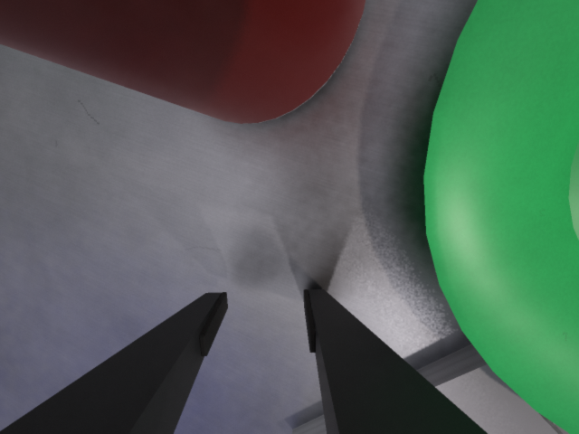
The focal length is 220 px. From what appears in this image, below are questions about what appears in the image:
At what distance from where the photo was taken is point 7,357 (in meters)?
0.173

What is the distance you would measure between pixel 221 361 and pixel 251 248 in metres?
0.066

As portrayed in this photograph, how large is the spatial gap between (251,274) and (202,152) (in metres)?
0.055

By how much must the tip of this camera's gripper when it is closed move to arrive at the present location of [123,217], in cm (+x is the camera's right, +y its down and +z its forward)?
(-7.2, -3.3, 1.9)

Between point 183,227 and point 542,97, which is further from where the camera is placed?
point 183,227

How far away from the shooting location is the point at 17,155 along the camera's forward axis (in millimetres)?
119

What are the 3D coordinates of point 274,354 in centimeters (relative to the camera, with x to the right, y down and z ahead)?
(-0.7, 6.4, 10.4)

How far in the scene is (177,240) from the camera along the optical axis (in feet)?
0.341

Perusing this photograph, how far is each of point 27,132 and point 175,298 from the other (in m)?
0.113

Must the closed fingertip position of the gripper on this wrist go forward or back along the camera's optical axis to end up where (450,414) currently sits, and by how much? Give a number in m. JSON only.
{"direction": "back", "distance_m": 0.052}

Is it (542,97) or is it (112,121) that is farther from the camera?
(112,121)

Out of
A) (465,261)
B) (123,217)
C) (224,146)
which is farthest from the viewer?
(123,217)

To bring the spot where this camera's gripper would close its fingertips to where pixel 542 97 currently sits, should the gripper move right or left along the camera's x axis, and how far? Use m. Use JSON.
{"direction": "right", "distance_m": 0.069}

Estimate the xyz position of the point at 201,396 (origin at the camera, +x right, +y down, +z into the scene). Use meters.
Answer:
(-0.049, 0.100, 0.124)

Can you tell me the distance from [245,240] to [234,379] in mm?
76

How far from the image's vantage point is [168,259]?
108 mm

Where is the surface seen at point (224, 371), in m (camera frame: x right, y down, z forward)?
(-0.033, 0.079, 0.115)

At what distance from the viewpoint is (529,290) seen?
0.201ft

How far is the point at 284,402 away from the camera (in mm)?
109

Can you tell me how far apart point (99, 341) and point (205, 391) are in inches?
2.94

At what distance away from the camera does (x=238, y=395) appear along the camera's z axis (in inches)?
4.57

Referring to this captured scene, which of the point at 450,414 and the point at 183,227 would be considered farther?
the point at 183,227

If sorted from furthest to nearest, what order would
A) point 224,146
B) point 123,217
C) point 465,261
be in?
1. point 123,217
2. point 224,146
3. point 465,261

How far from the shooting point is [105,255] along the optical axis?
11.9 cm

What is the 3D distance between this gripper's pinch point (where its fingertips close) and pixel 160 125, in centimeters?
8.4

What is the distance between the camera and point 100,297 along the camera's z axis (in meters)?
0.128

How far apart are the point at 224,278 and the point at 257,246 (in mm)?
24
